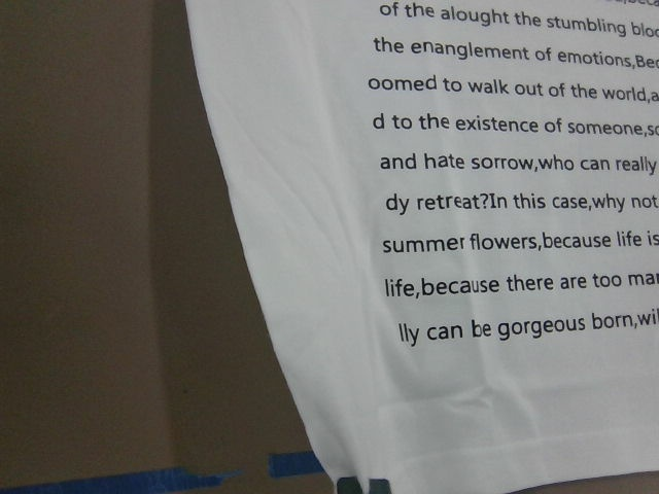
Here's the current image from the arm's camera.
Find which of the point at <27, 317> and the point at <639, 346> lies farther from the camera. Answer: The point at <639, 346>.
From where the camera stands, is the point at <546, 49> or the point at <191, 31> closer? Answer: The point at <191, 31>.
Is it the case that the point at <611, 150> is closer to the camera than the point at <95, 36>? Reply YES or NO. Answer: NO.
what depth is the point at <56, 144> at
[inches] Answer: 8.9 in.
